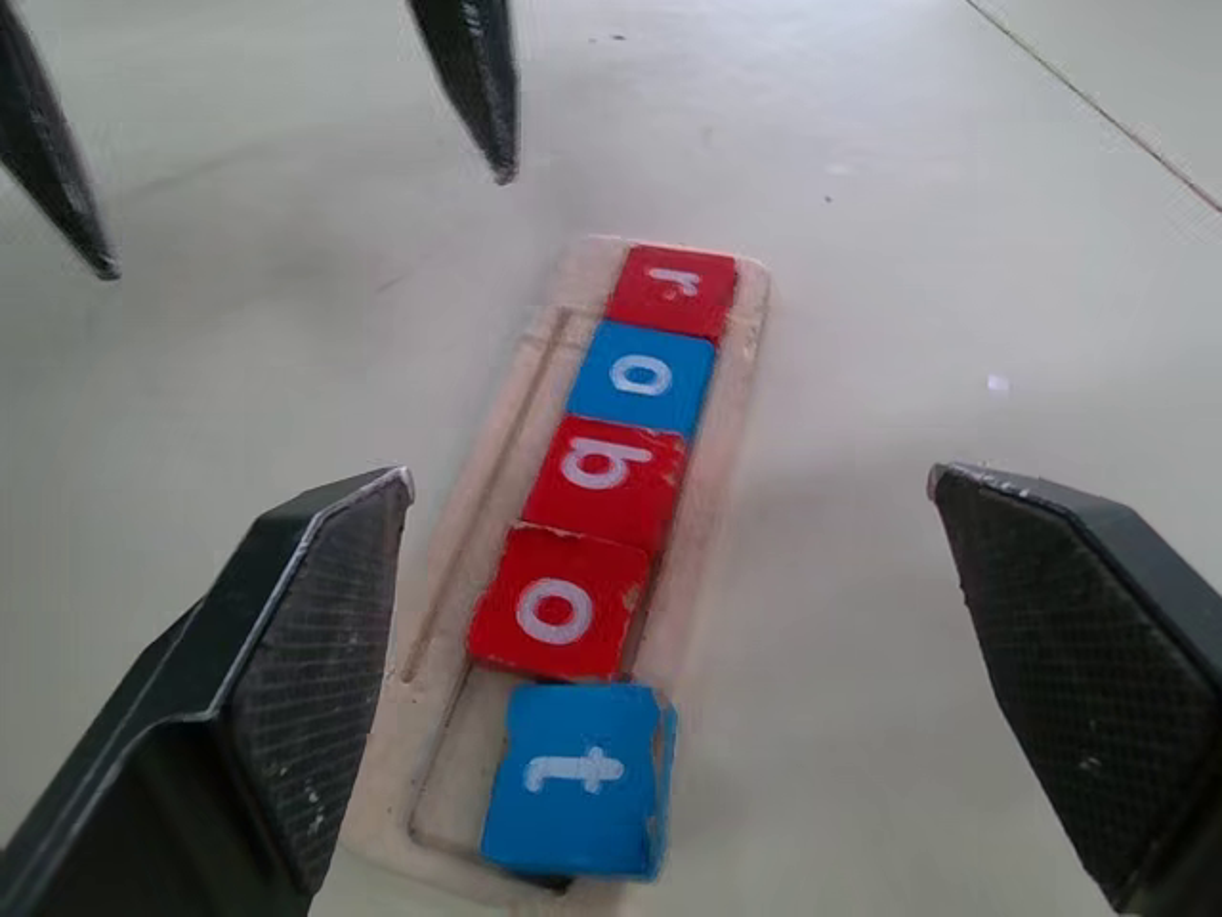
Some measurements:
Quick check: is the blue letter block at column 583, row 778 more than 18 millimetres wide? Yes
Which way does the pale wooden tray at column 417, row 807 need to move, left or right, to be horizontally centred in the photo? Right
where is the blue letter block at column 583, row 778 relative to the pale wooden tray at column 417, row 807 in camera left/right, up/down, forward/back terms? Right by 32 millimetres; up by 11 millimetres; back by 12 millimetres
